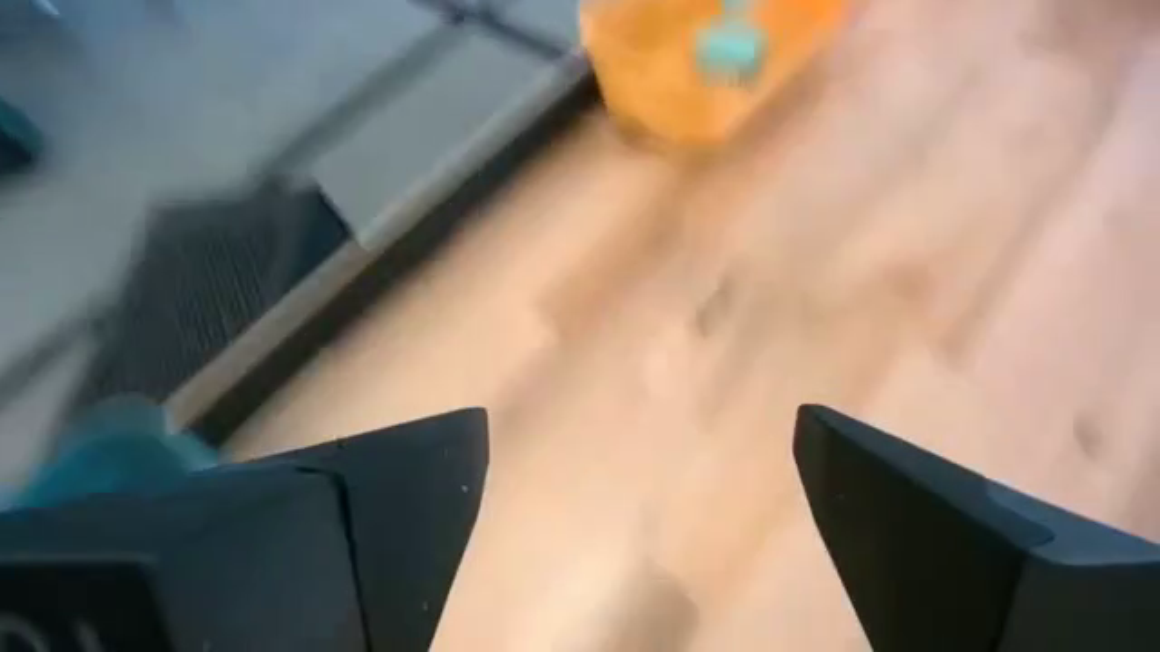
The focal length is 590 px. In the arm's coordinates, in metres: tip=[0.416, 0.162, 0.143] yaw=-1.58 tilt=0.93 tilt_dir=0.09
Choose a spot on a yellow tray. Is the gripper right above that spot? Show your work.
Yellow tray: pixel (638, 33)
Going straight down, the gripper lands at: (660, 581)
Offset right in the picture ≈ 0.009 m, ignoring height (the point only appears left of the landing spot because of the viewpoint)
Offset up in the picture ≈ 0.307 m
Picture right, in the arm's axes = (cos(yaw), sin(yaw)) = (cos(-1.58), sin(-1.58)) = (-0.009, -1.000)
Picture up, in the arm's axes = (-sin(yaw), cos(yaw)) = (1.000, -0.009)
Move = offset right × picture right + offset up × picture up = 0.009 × (-0.009, -1.000) + 0.307 × (1.000, -0.009) = (0.307, -0.012) m
Goal = tip + move = (0.416, 0.162) + (0.307, -0.012) = (0.723, 0.150) m
Distance to move = √(0.307² + (-0.012)²) = 0.307 m
Lined up (within 0.02 m)? 0.307 ≥ 0.02, so no
